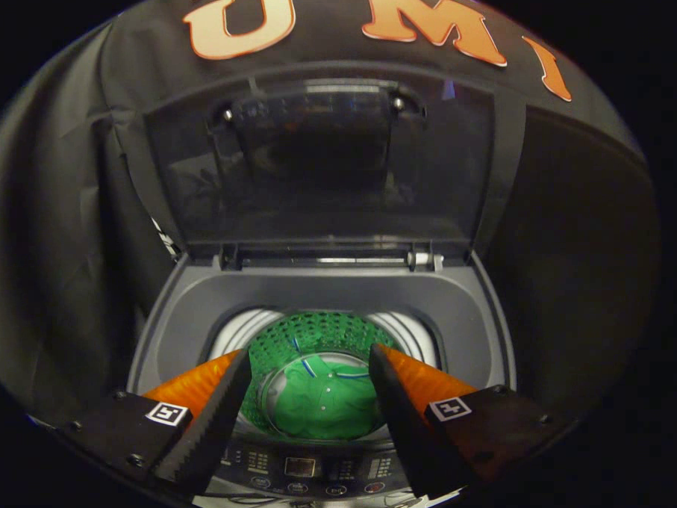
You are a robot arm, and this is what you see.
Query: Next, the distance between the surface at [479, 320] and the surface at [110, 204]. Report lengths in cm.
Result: I'd say 82.0 cm.
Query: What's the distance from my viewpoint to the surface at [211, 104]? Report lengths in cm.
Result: Maybe 17.4 cm.
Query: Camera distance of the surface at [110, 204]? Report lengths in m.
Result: The depth is 0.411 m.
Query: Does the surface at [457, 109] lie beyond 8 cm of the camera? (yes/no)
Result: yes
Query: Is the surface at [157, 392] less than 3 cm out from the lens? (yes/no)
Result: no
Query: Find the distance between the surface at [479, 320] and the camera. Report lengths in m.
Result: Its depth is about 0.215 m.
